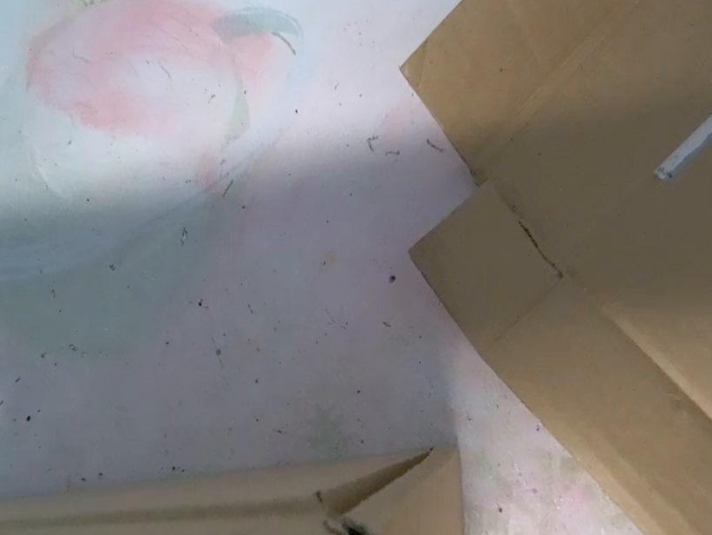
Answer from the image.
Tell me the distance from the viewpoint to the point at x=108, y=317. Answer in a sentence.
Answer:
In this image, the depth of the point at x=108, y=317 is roughly 32.2 cm.
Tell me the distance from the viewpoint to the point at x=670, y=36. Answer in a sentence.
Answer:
In this image, the depth of the point at x=670, y=36 is roughly 26.5 cm.
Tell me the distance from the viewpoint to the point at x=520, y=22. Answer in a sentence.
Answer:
In this image, the depth of the point at x=520, y=22 is roughly 25.6 cm.
